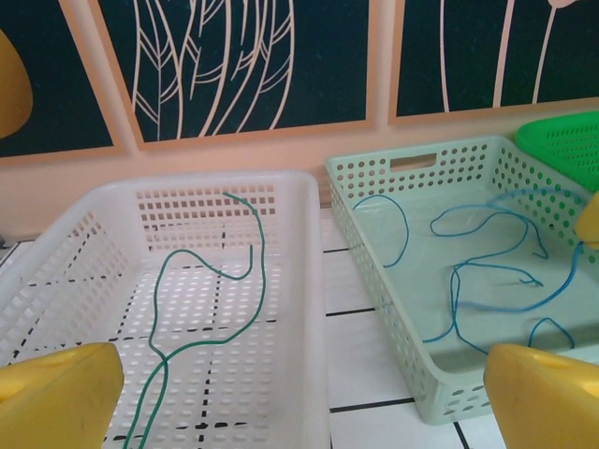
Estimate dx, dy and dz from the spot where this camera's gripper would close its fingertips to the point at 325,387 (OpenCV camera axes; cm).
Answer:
(1.4, 5.7, 11.4)

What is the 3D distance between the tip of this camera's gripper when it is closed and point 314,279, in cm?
18.3

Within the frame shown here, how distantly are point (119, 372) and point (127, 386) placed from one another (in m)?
0.275

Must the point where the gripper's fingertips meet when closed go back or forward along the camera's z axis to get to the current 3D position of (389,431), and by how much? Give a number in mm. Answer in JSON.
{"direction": "forward", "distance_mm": 189}

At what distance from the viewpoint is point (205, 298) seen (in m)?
0.407

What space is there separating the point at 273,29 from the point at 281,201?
0.208m

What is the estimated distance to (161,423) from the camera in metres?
0.298

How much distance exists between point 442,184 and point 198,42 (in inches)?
14.79

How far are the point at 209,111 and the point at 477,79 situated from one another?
1.187 ft

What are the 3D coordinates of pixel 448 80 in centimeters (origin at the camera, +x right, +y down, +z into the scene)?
(20.2, -19.5, 49.1)

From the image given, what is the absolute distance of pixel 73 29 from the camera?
422mm

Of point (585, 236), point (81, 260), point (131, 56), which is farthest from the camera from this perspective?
point (131, 56)

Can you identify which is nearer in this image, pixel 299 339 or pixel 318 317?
pixel 318 317

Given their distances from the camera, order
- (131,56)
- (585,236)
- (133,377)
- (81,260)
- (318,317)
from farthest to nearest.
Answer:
(131,56)
(81,260)
(133,377)
(585,236)
(318,317)

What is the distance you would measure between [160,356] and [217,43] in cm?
35.8

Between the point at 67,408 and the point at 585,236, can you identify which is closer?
the point at 67,408

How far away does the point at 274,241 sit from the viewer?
435mm

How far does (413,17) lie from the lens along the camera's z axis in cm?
44.4

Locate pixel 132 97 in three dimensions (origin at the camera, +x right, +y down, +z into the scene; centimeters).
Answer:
(-21.1, -16.5, 47.0)

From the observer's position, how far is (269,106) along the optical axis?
0.491m

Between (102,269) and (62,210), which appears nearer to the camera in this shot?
(102,269)

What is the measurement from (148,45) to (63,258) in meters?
0.264

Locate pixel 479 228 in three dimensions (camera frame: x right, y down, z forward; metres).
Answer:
(0.233, 0.003, 0.471)

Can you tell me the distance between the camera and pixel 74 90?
1.507ft

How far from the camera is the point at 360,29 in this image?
44.7 cm

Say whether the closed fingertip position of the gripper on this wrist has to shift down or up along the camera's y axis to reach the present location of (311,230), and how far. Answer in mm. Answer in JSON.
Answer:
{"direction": "up", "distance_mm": 31}

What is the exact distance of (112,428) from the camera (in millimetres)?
296
